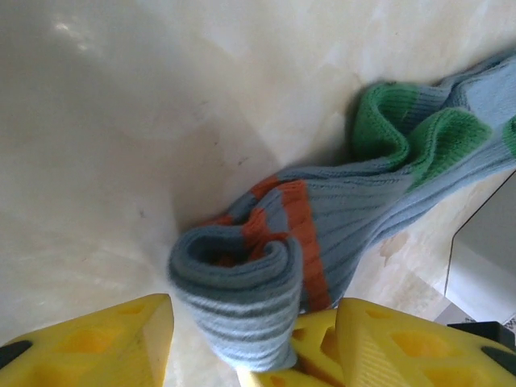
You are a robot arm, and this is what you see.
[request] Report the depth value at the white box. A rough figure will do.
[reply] 351 mm
